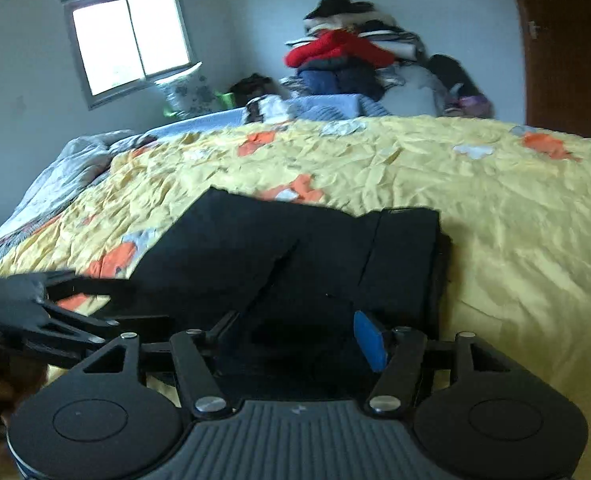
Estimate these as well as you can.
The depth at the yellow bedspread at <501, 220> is 8.7 inches.
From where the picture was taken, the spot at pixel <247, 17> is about 86.7 inches away.
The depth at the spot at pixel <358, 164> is 15.1 inches.
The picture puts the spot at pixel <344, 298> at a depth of 6.6 inches.
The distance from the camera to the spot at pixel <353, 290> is 6.6 inches.
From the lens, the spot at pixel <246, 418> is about 2.0 inches away.
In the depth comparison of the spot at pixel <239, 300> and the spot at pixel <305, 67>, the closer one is the spot at pixel <239, 300>.
